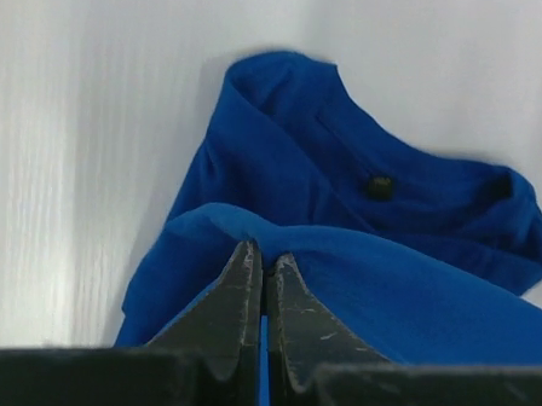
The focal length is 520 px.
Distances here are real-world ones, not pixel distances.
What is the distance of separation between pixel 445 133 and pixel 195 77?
6.31 inches

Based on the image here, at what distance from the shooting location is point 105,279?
28.6cm

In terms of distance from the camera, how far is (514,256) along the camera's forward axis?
369 millimetres

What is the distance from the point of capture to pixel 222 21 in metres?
0.268

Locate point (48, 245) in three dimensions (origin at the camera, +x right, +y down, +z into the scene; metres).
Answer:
(-0.116, 0.022, 0.272)

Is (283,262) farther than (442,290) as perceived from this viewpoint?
No

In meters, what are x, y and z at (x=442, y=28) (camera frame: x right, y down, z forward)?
(0.101, -0.103, 0.307)

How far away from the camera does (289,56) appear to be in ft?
0.924

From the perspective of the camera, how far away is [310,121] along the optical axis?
298mm

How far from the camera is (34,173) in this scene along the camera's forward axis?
0.853 feet

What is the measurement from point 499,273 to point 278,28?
0.752 feet

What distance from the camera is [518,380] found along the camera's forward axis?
0.109 feet

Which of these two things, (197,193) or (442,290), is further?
(197,193)

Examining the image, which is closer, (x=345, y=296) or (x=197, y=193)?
(x=345, y=296)

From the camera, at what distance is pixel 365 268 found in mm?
167

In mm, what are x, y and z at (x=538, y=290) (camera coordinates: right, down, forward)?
(197, 64, 387)

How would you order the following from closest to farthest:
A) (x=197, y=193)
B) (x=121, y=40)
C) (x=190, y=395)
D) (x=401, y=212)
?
(x=190, y=395), (x=121, y=40), (x=197, y=193), (x=401, y=212)

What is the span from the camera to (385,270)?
0.170m

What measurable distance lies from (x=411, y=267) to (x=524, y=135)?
222 millimetres

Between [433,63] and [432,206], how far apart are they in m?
0.090

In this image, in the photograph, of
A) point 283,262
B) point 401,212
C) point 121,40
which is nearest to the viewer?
point 283,262

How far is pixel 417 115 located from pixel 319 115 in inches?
2.53
